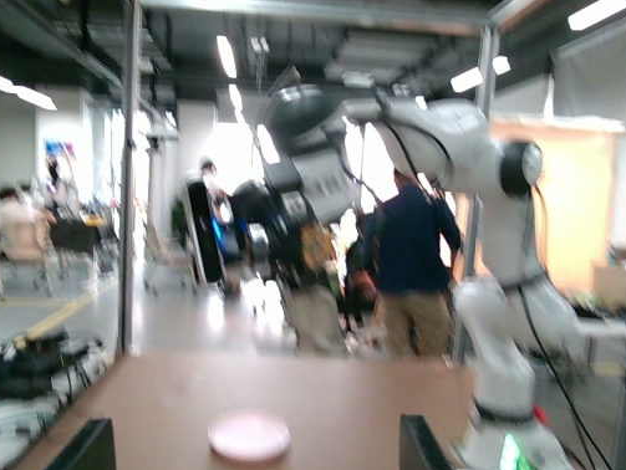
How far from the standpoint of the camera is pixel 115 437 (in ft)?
3.488

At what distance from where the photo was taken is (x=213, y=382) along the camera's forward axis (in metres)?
1.423

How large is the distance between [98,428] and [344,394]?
4.374 feet

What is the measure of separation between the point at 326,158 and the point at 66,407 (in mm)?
988

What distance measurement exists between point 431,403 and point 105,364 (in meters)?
1.007

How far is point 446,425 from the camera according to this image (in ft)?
4.078

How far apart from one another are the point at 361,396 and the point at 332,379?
0.141m

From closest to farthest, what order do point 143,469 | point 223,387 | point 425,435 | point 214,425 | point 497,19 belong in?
point 425,435, point 143,469, point 214,425, point 223,387, point 497,19

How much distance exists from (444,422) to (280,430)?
1.457 ft

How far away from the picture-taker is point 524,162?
0.793m

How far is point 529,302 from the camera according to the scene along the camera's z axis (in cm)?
94.1

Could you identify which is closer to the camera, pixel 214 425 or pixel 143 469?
pixel 143 469

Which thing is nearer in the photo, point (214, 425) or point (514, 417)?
point (514, 417)

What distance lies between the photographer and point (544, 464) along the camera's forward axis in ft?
3.259

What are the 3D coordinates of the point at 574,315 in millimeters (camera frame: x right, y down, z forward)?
(511, 158, 961)

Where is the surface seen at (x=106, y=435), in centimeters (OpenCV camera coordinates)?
(-6.3, 6.1, 14.2)

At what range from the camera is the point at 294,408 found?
4.222 ft

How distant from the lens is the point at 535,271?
0.938 meters

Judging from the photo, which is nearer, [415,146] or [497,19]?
[415,146]

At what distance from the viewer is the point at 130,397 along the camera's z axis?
4.178ft

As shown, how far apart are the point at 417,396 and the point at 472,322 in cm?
47.2

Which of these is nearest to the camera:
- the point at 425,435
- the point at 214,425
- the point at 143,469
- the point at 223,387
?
the point at 425,435

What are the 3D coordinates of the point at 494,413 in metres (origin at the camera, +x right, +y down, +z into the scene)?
(0.381, 0.375, 1.020)
